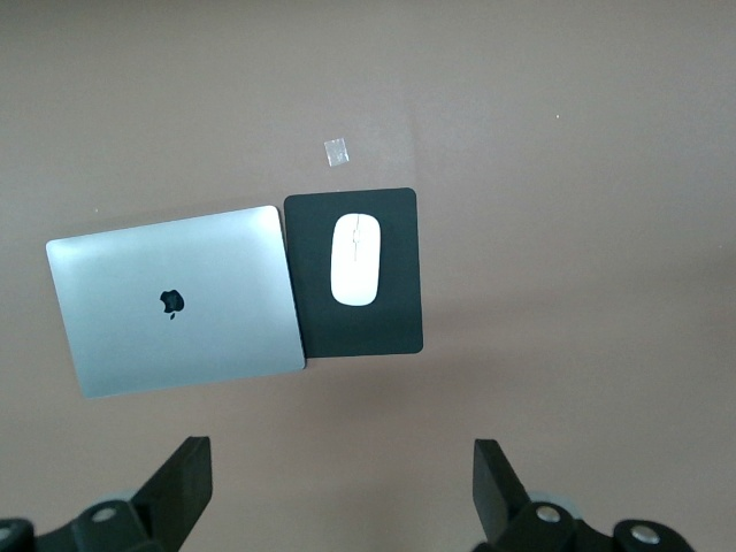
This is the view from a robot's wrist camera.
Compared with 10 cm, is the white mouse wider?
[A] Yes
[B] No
[B]
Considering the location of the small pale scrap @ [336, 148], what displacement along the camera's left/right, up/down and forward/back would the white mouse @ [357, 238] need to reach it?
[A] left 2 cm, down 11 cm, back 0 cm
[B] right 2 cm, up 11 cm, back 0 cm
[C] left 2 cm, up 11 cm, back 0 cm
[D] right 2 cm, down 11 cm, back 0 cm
[C]
